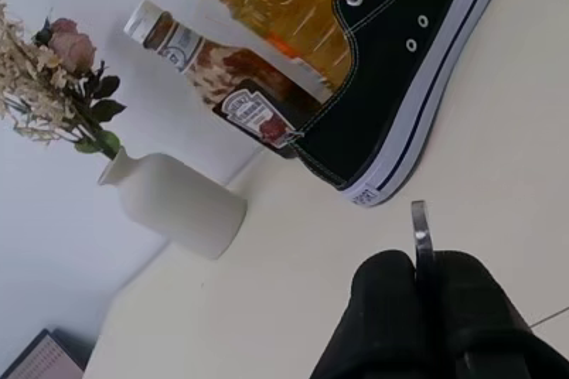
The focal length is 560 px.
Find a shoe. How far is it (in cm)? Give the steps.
Location: (408, 16)
Edges: (333, 4), (457, 60)
Apparent size = √((457 − 333)² + (60 − 4)²) = 136 px
Actual size ≈ 9.6 cm
Depth = focal length × actual size / apparent size = 560 × 9.6 / 136 = 39.5 cm
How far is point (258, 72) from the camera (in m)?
0.50
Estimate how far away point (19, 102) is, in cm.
50.4
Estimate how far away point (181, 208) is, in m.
0.56
